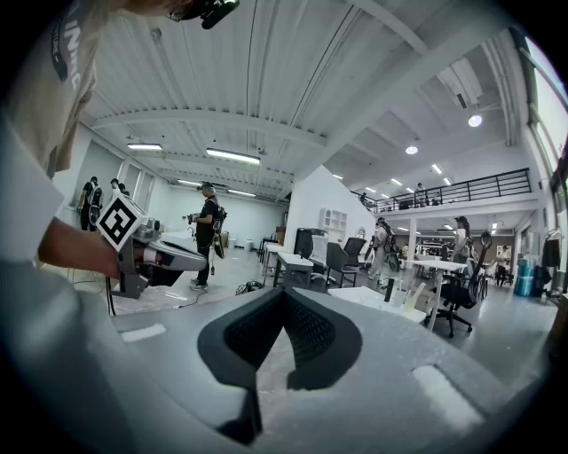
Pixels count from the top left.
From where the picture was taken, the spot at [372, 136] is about 475 cm away.
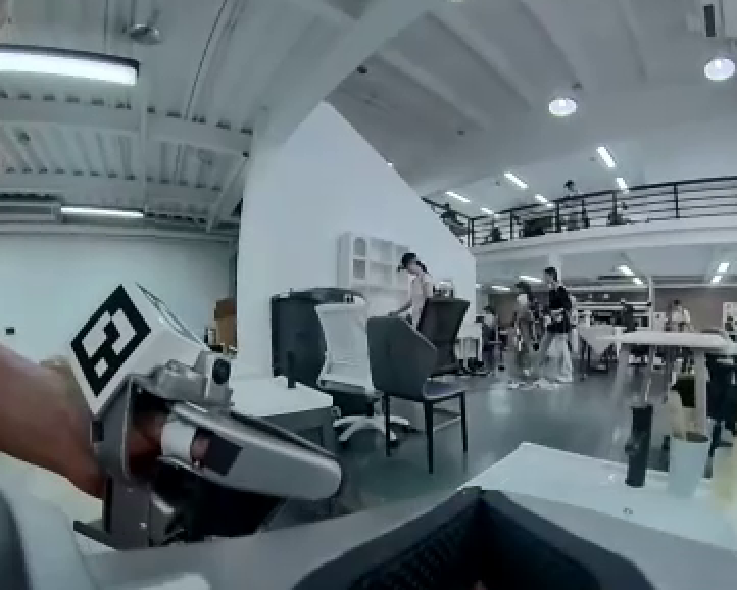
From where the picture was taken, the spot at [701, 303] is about 399 cm away.
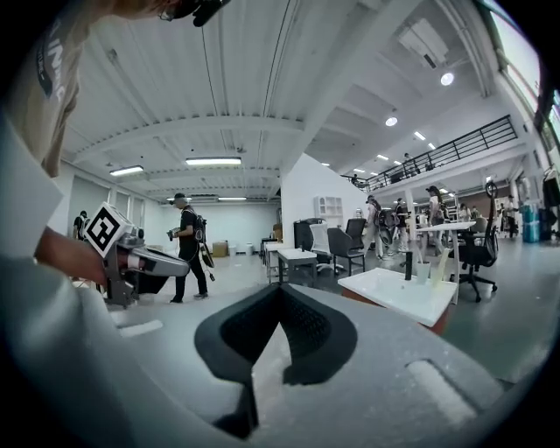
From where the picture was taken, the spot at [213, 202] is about 548 cm away.
